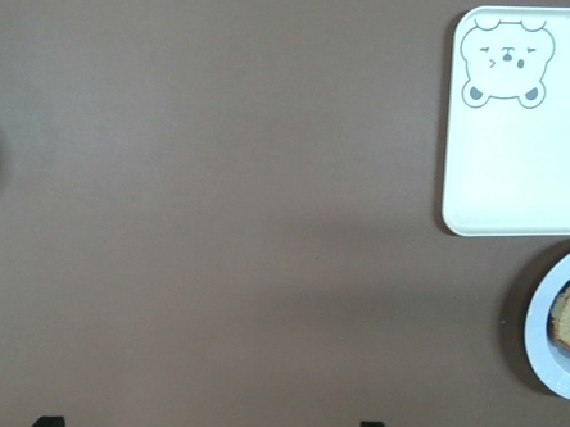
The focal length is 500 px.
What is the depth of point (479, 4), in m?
0.57
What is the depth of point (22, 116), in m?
0.56
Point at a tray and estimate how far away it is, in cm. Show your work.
Position in the image: (551, 125)
Endpoints: (547, 8), (547, 234)
Apparent span = 234 − 8 = 226 px
Actual span ≈ 26.9 cm
Distance = focal length × actual span ÷ apparent span = 500 × 26.9 ÷ 226 = 59.5 cm
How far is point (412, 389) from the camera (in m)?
0.66
